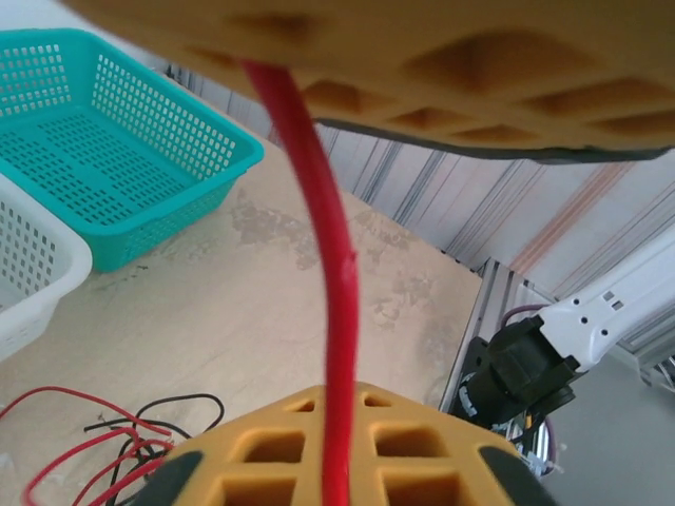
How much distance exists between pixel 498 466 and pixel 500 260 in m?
0.734

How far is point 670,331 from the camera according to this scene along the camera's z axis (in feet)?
2.121

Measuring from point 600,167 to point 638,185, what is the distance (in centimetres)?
5.7

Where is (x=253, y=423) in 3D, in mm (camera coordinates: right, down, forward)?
(-14, 31, 73)

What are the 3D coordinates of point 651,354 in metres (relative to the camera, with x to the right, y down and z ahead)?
(0.527, 0.173, 0.673)

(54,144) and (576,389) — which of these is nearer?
(54,144)

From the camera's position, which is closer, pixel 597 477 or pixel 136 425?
pixel 136 425

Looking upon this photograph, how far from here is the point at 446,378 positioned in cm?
51.7

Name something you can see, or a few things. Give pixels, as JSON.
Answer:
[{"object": "red cable", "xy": [332, 265]}]

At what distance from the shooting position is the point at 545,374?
0.391 meters

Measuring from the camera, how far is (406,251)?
671 millimetres

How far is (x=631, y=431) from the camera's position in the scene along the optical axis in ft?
1.866

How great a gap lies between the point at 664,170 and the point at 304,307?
1.743 feet

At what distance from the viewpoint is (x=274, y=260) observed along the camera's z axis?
552mm

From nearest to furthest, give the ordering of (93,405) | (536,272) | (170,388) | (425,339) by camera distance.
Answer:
(93,405), (170,388), (425,339), (536,272)

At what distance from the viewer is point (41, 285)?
1.210 feet

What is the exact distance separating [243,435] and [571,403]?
0.633 meters

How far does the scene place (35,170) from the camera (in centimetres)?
50.8
